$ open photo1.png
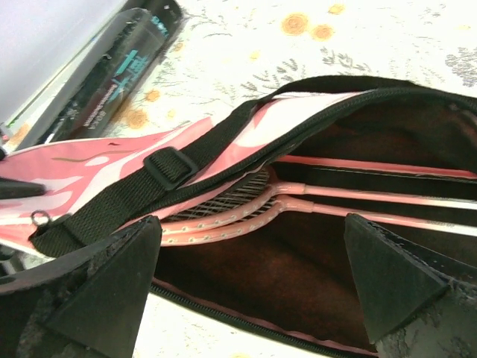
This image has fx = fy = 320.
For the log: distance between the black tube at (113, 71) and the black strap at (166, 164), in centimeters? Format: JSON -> {"result_cm": 29.3}
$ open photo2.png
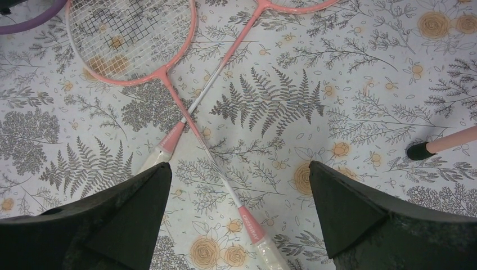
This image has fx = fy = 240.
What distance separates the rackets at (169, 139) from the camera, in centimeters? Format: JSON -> {"result_cm": 33.4}
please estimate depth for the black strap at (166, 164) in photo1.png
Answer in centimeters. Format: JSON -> {"result_cm": 17.2}
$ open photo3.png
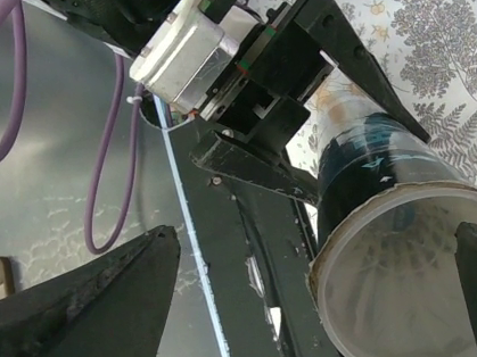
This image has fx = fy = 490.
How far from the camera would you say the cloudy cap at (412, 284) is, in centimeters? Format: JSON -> {"result_cm": 16.4}
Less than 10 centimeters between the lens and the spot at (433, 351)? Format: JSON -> {"result": false}
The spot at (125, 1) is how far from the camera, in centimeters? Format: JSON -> {"result_cm": 29.2}
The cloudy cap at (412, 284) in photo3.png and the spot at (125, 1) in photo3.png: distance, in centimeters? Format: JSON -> {"result_cm": 22.5}
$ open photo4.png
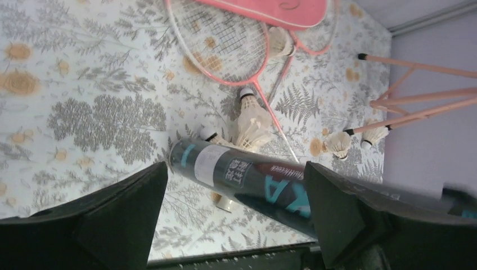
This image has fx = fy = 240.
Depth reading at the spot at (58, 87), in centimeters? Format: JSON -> {"result_cm": 31.6}
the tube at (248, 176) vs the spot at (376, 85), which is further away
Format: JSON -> {"result": "spot at (376, 85)"}
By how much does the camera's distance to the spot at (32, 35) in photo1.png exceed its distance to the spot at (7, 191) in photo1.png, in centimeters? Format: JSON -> {"result_cm": 31.1}
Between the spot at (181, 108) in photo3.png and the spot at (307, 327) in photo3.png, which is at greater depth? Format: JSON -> {"result": "spot at (307, 327) in photo3.png"}
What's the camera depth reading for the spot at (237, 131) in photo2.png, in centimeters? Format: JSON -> {"result_cm": 34.1}
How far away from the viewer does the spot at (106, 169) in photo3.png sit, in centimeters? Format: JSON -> {"result_cm": 65.0}
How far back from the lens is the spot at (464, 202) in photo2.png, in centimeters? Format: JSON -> {"result_cm": 29.3}
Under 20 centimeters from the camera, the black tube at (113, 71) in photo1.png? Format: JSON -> {"result": false}
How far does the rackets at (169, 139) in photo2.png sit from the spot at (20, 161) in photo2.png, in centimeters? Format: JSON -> {"result_cm": 25.9}
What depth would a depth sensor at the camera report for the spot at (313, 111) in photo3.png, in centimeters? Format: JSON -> {"result_cm": 54.6}
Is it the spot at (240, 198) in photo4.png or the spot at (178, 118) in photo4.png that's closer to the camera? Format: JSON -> {"result": "spot at (240, 198) in photo4.png"}
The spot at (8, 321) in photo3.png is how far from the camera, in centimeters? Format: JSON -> {"result_cm": 8.2}
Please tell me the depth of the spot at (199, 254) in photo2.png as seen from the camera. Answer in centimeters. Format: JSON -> {"result_cm": 32.7}
